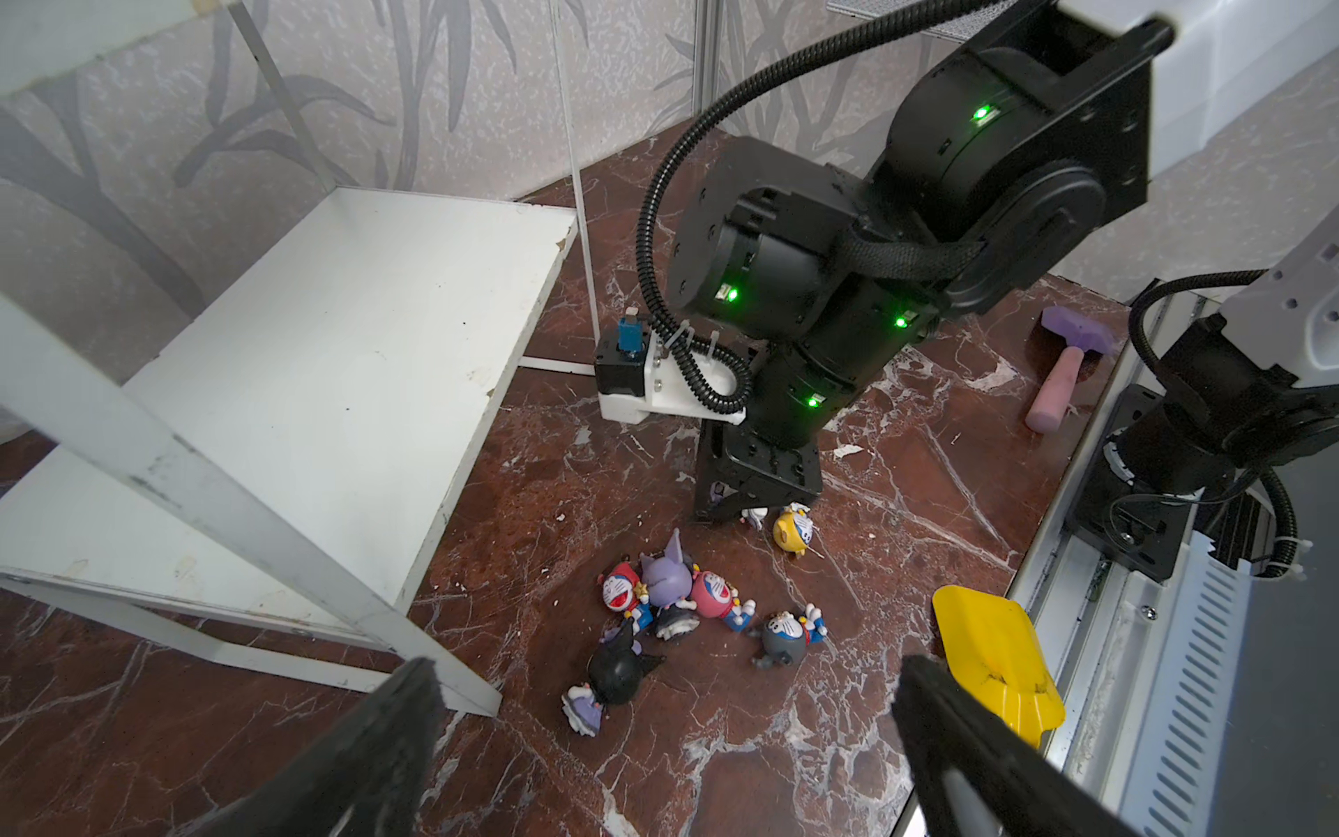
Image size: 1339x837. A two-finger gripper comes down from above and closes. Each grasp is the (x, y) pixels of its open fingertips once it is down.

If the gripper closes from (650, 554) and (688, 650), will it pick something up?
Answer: Yes

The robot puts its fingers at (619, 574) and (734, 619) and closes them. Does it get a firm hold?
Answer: No

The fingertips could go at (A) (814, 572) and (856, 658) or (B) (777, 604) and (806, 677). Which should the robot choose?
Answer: B

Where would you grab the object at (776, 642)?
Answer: [[771, 604], [801, 685]]

